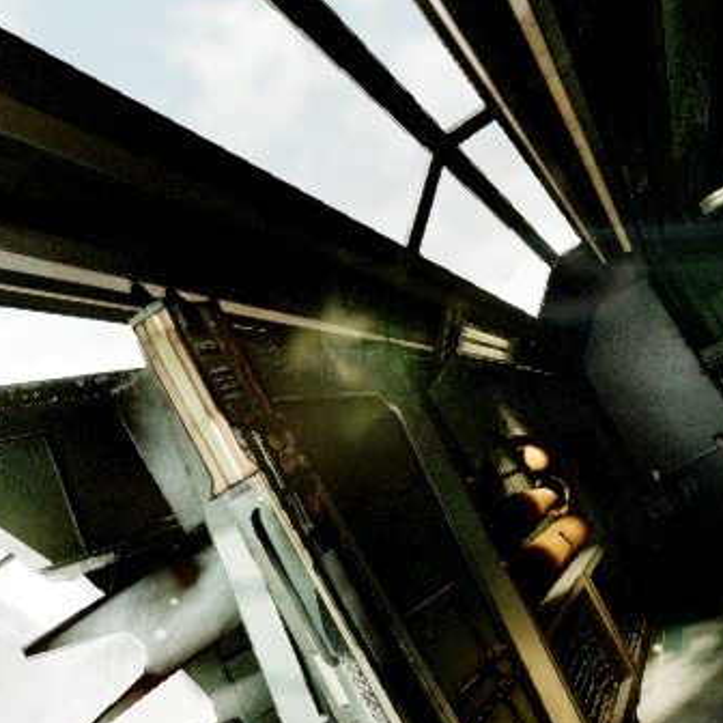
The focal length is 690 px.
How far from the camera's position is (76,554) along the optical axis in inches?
101

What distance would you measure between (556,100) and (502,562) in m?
2.77

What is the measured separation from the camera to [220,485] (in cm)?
223

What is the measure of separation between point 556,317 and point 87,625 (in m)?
6.58

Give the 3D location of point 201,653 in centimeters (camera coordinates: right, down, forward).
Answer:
(-55, 103, 261)

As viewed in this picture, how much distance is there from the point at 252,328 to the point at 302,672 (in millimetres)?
1363

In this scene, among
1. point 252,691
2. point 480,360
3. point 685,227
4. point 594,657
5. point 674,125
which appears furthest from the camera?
point 685,227

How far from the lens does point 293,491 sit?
7.34ft

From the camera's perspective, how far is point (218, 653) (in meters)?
2.72

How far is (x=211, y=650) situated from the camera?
107 inches

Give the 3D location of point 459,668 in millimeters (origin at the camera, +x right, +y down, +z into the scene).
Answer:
(427, 1280, 2942)

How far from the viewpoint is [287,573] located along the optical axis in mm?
2137

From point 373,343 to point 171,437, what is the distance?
1.38 meters

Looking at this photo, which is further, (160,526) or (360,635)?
(160,526)

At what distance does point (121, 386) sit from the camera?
277 centimetres

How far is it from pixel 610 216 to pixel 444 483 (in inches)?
166

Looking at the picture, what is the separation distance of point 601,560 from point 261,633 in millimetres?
5071

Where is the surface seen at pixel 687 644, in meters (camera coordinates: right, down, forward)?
(2.60, 2.24, 5.33)

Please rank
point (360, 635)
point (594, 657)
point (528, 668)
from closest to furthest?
point (360, 635)
point (528, 668)
point (594, 657)

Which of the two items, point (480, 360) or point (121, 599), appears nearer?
point (121, 599)

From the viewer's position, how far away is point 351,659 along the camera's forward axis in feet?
6.95

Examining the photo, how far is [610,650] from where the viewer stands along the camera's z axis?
504cm

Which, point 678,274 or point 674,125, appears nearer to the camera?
point 674,125
